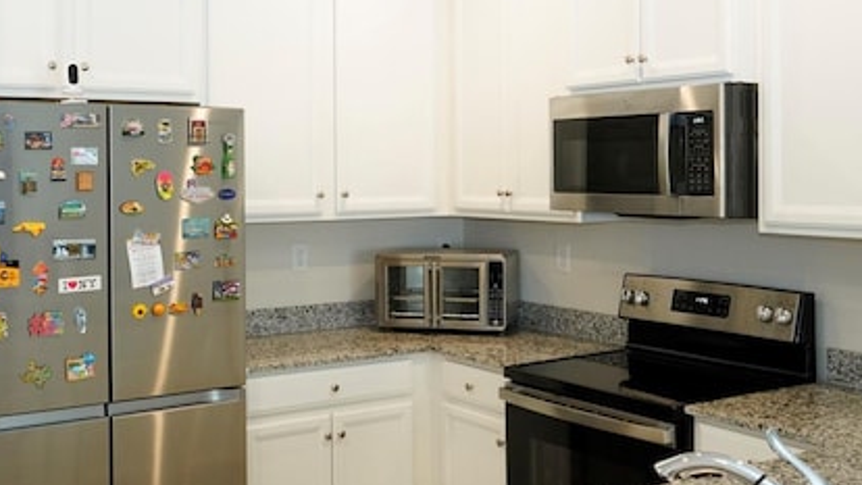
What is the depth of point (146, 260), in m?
2.98
